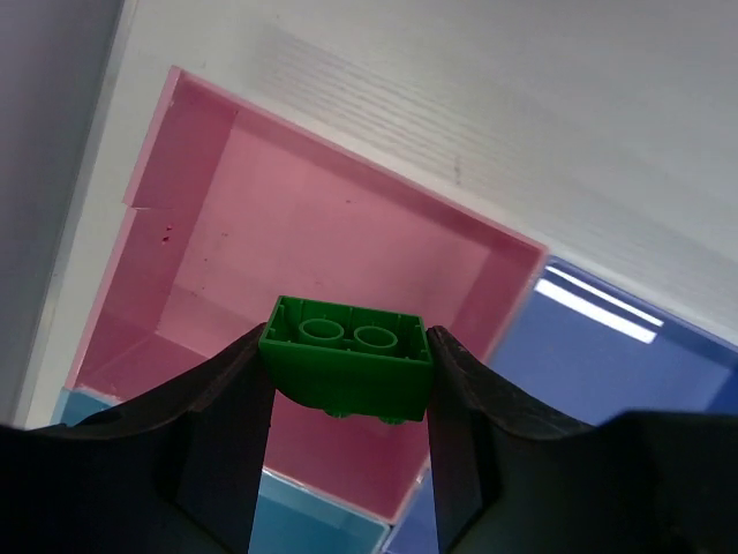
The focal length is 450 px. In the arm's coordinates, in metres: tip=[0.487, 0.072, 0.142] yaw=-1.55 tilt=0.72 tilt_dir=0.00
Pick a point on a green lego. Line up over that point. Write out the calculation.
Green lego: pixel (346, 356)
Going straight down, the gripper lands at: (347, 335)
Gap right in the image ≈ 0.000 m
Gap up in the image ≈ 0.003 m
Image right, in the arm's axes = (cos(yaw), sin(yaw)) = (cos(-1.55), sin(-1.55)) = (0.021, -1.000)
Image up, in the arm's axes = (-sin(yaw), cos(yaw)) = (1.000, 0.021)
Move = gap right · image right + gap up · image up = 0.000 · (0.021, -1.000) + 0.003 · (1.000, 0.021) = (0.003, 0.000) m
Goal = tip + move = (0.487, 0.072) + (0.003, 0.000) = (0.490, 0.072) m
Length of the move = √(0.003² + 0.000²) = 0.003 m
Already lined up (within 0.02 m)? 0.003 < 0.02, so yes
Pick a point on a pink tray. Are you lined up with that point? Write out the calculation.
Pink tray: pixel (288, 231)
Going straight down, the gripper lands at: (347, 335)
Gap right in the image ≈ -0.036 m
Gap up in the image ≈ 0.030 m
Image right, in the arm's axes = (cos(yaw), sin(yaw)) = (cos(-1.55), sin(-1.55)) = (0.021, -1.000)
Image up, in the arm's axes = (-sin(yaw), cos(yaw)) = (1.000, 0.021)
Move = gap right · image right + gap up · image up = -0.036 · (0.021, -1.000) + 0.030 · (1.000, 0.021) = (0.029, 0.037) m
Goal = tip + move = (0.487, 0.072) + (0.029, 0.037) = (0.516, 0.109) m
Length of the move = √(0.029² + 0.037²) = 0.047 m
Lined up (within 0.02 m)? 0.047 ≥ 0.02, so no
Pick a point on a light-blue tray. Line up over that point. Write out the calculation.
Light-blue tray: pixel (311, 519)
Going straight down, the gripper lands at: (347, 335)
Gap right in the image ≈ -0.028 m
Gap up in the image ≈ -0.159 m
Image right, in the arm's axes = (cos(yaw), sin(yaw)) = (cos(-1.55), sin(-1.55)) = (0.021, -1.000)
Image up, in the arm's axes = (-sin(yaw), cos(yaw)) = (1.000, 0.021)
Move = gap right · image right + gap up · image up = -0.028 · (0.021, -1.000) + (-0.159) · (1.000, 0.021) = (-0.160, 0.025) m
Goal = tip + move = (0.487, 0.072) + (-0.160, 0.025) = (0.327, 0.097) m
Length of the move = √((-0.160)² + 0.025²) = 0.162 m
Already lined up (within 0.02 m)? 0.162 ≥ 0.02, so no
